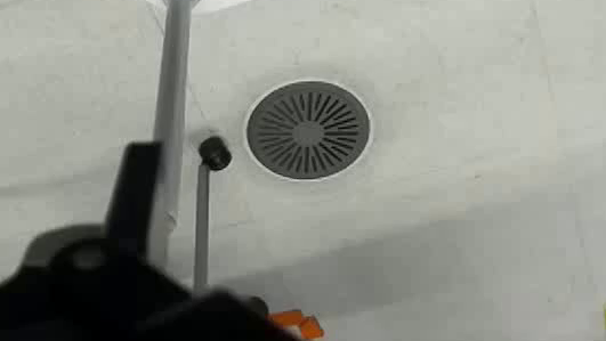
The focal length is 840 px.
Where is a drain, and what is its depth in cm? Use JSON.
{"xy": [309, 115], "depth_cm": 152.6}
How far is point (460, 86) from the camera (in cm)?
149.0
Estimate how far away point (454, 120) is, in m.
1.532
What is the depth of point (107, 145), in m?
1.567
